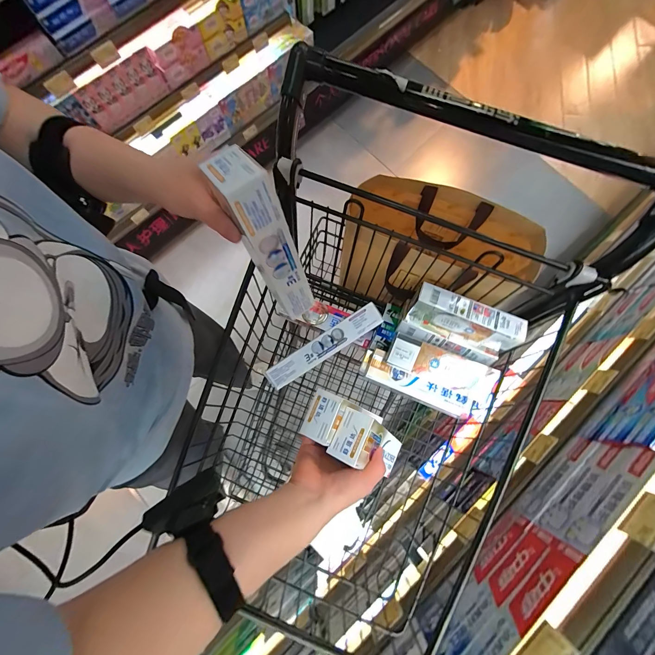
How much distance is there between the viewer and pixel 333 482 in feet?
1.03

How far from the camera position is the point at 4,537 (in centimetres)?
18.9

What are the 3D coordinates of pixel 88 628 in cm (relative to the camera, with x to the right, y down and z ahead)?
(-17.8, 22.4, 21.8)

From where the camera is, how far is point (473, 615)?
423 mm

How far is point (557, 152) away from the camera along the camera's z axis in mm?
334

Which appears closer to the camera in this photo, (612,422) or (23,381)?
(23,381)

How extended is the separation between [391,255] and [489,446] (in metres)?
0.58

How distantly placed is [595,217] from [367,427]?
1.93 metres

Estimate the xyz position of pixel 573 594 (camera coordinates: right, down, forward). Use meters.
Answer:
(0.288, 0.312, 0.342)

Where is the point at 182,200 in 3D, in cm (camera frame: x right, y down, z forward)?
(-13.8, -12.0, 27.8)

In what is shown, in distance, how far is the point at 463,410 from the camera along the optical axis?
0.50 meters

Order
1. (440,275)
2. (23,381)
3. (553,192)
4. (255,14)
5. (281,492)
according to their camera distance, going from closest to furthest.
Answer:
1. (23,381)
2. (281,492)
3. (440,275)
4. (255,14)
5. (553,192)

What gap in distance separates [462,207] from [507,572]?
1.927 ft

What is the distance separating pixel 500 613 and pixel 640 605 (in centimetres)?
16.8

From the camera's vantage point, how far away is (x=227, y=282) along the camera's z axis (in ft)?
4.69

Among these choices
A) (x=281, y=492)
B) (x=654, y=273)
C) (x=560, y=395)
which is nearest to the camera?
(x=281, y=492)

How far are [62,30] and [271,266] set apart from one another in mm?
1029

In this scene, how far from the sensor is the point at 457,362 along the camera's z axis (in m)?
0.48

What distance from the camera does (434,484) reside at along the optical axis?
0.88 meters

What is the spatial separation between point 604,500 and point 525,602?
0.18 m

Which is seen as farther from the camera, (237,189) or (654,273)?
(654,273)

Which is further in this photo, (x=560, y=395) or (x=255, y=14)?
(x=255, y=14)

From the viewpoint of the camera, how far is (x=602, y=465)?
46.9cm
